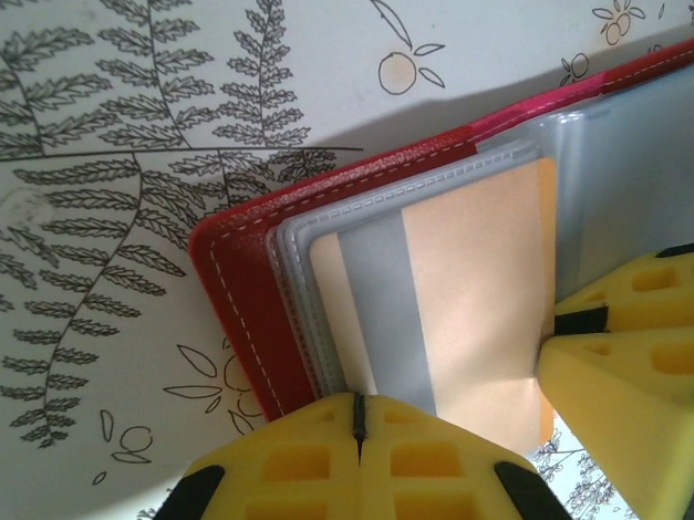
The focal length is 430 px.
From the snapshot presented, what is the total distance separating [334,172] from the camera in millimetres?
80

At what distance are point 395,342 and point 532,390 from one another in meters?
0.049

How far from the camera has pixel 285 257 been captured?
0.250 ft

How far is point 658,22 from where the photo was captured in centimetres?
11.1

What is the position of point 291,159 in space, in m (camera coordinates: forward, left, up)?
(0.080, 0.010, 0.019)

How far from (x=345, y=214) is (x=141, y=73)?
0.039m

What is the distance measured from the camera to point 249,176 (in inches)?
3.05

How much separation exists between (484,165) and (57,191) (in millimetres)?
76

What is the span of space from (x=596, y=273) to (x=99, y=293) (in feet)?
0.400

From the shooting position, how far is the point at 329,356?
0.285 ft

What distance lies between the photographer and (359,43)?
0.258ft

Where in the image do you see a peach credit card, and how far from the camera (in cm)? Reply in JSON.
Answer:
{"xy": [479, 291], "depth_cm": 9.6}

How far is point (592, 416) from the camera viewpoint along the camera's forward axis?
93mm

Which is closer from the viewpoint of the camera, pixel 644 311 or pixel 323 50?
pixel 323 50

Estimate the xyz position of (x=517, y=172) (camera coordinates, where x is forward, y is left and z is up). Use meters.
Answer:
(0.090, -0.036, 0.019)

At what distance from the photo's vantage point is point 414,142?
90 millimetres

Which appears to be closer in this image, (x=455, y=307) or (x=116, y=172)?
(x=116, y=172)
